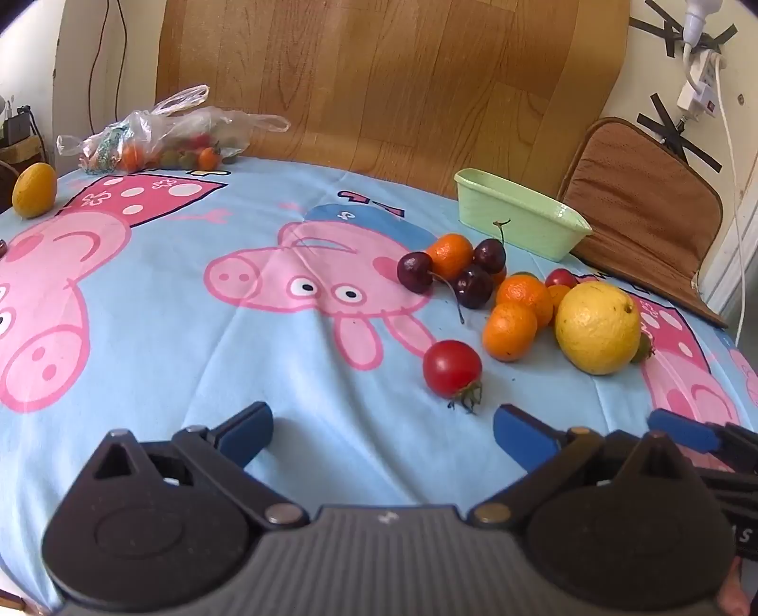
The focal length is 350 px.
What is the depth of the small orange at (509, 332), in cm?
21.2
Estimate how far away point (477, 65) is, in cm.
39.6
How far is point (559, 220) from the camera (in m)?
0.317
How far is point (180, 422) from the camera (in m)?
0.136
